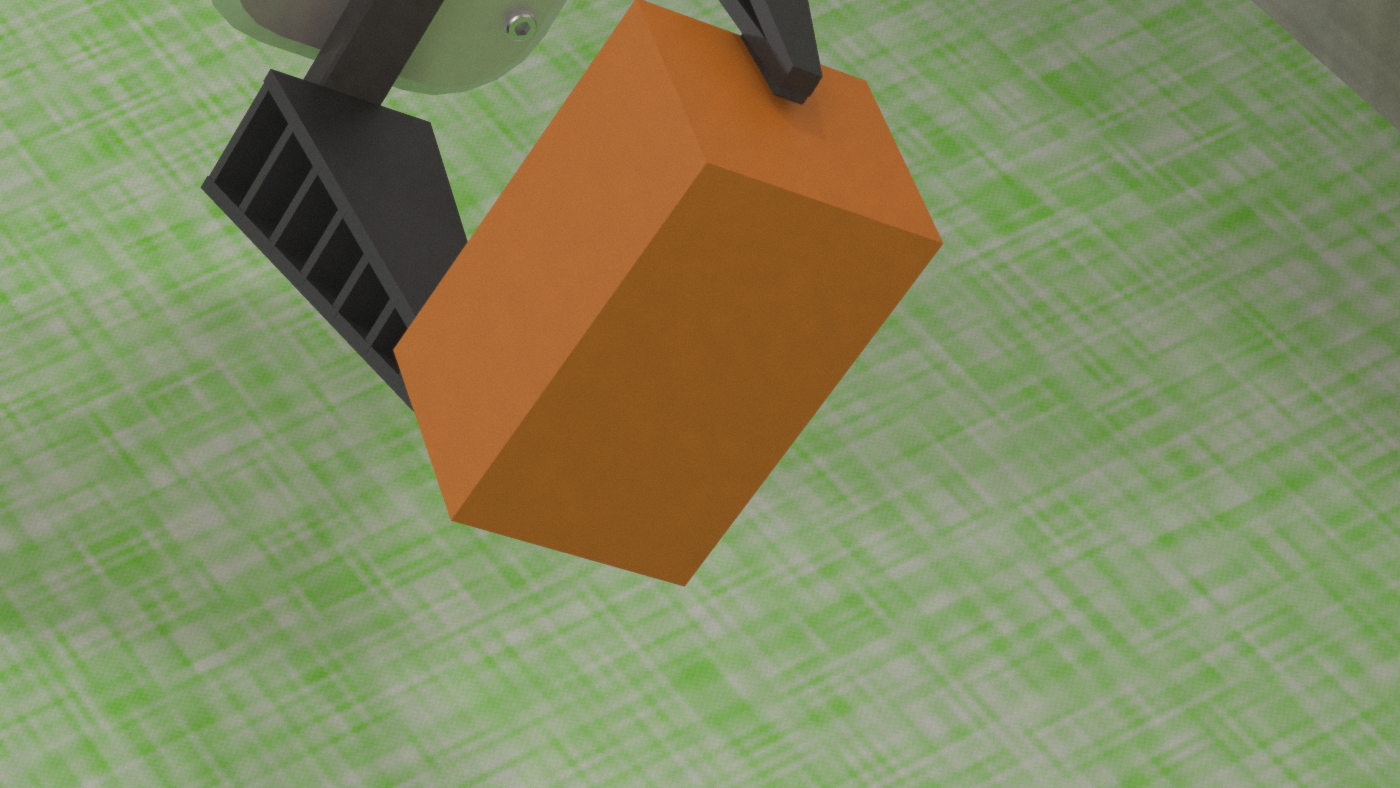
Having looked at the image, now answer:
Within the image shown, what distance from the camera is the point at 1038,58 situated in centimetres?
97.5

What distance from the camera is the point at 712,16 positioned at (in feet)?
3.242

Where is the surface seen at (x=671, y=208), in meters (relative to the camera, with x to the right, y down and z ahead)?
(-0.004, -0.023, 0.601)

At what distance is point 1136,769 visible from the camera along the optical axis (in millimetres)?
837

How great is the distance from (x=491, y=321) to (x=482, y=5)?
108 mm

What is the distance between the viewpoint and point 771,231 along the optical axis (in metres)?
0.607

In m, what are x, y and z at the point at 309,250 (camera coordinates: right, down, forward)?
(-0.058, -0.021, 0.707)

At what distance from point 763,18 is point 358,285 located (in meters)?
0.092

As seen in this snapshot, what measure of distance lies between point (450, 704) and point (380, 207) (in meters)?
0.178

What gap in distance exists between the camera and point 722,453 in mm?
632

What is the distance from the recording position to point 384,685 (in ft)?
2.813

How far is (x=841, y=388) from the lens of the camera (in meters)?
0.908

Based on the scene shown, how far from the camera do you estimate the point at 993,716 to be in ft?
2.780

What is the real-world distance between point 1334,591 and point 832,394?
106mm

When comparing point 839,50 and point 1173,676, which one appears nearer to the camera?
point 1173,676

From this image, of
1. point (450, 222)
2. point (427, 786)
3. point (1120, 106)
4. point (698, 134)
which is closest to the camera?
point (698, 134)

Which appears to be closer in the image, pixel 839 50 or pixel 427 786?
pixel 427 786
